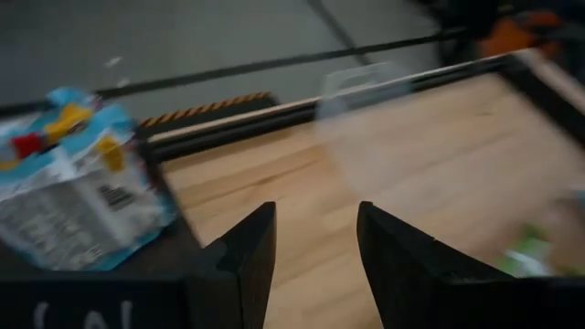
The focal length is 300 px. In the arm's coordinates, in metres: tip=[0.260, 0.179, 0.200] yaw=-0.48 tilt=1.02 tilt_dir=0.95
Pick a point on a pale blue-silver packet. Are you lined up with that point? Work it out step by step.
Pale blue-silver packet: at (73, 183)
Where the gripper would land, going straight down: (255, 325)
Error right in the picture ≈ -0.147 m
Error up in the picture ≈ 0.066 m
Picture right, in the arm's axes = (cos(yaw), sin(yaw)) = (cos(-0.48), sin(-0.48)) = (0.887, -0.462)
Picture up, in the arm's axes = (-sin(yaw), cos(yaw)) = (0.462, 0.887)
Move = error right × picture right + error up × picture up = -0.147 × (0.887, -0.462) + 0.066 × (0.462, 0.887) = (-0.100, 0.126) m
Goal = tip + move = (0.260, 0.179) + (-0.100, 0.126) = (0.160, 0.305) m
Length of the move = √((-0.100)² + 0.126²) = 0.161 m
Lined up (within 0.02 m)? 0.161 ≥ 0.02, so no
